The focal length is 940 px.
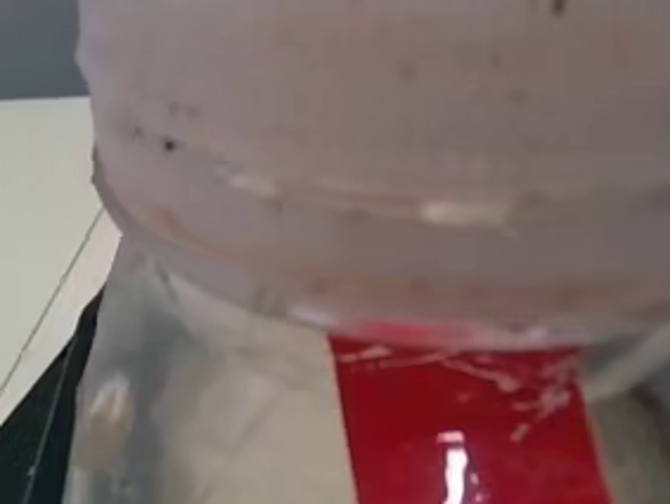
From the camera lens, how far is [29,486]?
0.216 feet

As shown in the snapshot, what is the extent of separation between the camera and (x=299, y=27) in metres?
0.06

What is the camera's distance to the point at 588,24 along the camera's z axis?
61 millimetres

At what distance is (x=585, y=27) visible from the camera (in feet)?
0.20

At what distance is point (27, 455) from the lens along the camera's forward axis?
0.07 metres
